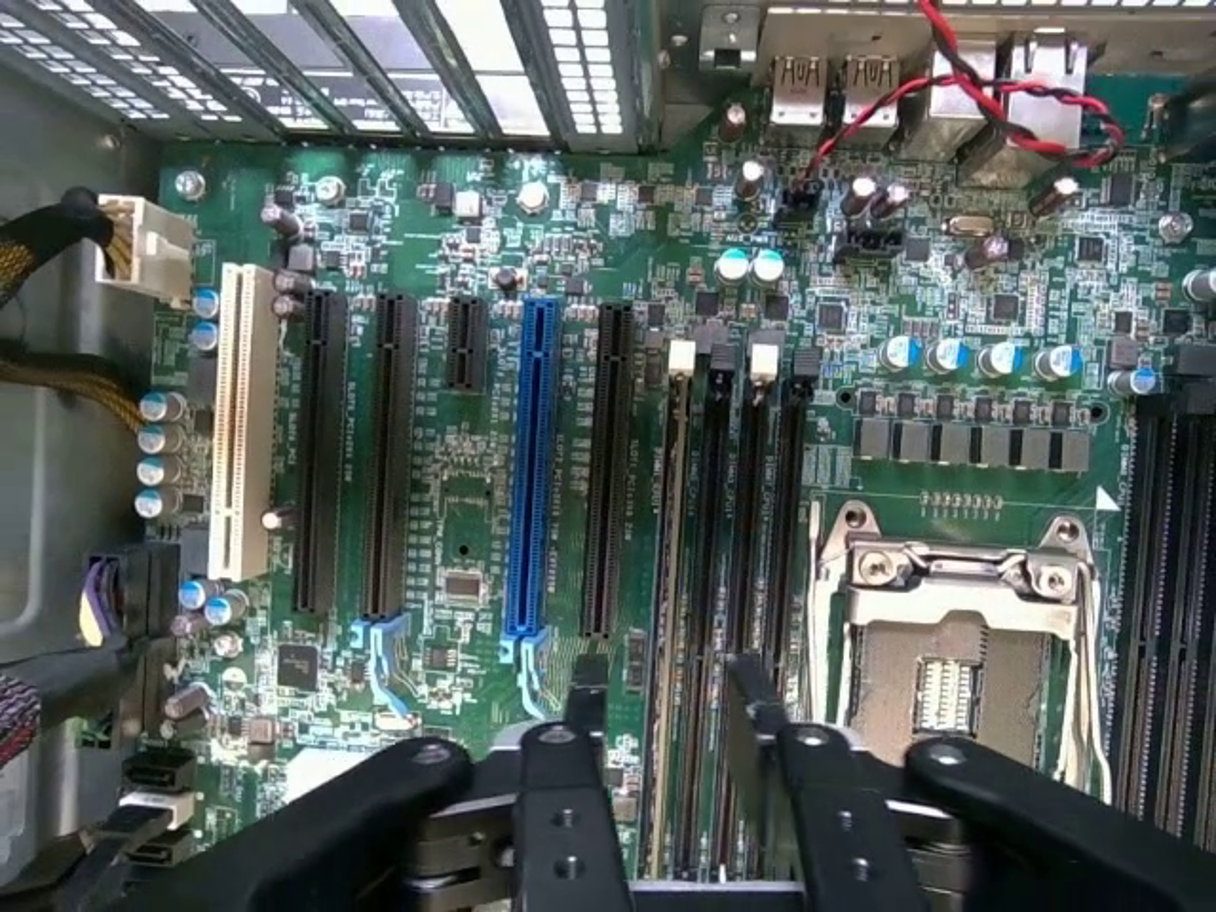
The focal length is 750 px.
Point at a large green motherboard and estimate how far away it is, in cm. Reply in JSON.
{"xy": [631, 232], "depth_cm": 20.6}
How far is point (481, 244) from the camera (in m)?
0.209
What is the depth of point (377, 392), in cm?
20.5
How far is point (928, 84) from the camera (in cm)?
16.5
